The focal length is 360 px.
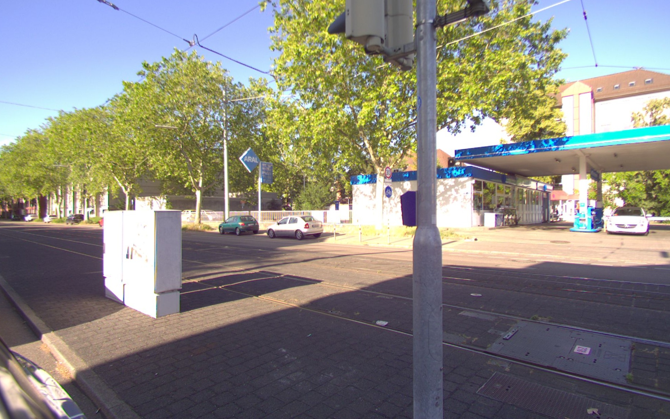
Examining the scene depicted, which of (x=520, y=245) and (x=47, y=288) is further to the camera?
(x=520, y=245)

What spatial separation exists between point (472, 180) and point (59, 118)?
55561 millimetres

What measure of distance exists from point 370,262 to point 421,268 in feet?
5.37

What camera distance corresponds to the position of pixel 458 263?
9859 mm

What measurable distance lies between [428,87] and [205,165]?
36381 millimetres

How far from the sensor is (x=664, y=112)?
4751 centimetres

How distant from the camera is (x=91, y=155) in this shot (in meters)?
40.4

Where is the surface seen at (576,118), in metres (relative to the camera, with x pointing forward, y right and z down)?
(49.80, 33.42, -12.16)

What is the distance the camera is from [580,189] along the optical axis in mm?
49571

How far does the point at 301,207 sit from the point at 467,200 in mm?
18408

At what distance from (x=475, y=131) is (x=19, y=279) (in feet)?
67.5

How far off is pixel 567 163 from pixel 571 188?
29.5 m

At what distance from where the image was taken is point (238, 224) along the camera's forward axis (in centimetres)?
2554

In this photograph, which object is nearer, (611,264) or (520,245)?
(611,264)

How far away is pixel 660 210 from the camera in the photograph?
1667 inches

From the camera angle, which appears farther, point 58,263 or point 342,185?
point 342,185

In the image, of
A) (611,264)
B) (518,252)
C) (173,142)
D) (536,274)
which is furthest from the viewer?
(173,142)

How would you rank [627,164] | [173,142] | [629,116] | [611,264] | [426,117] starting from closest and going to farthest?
[426,117], [611,264], [627,164], [173,142], [629,116]

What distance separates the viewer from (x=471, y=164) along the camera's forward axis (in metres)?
25.0

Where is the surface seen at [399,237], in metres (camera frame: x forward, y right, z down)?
(20.07, 3.58, 1.52)

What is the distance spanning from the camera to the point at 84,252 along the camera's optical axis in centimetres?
1348

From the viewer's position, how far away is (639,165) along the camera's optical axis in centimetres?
2677

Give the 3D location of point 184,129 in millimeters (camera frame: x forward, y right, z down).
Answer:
(30840, -13069, -6722)
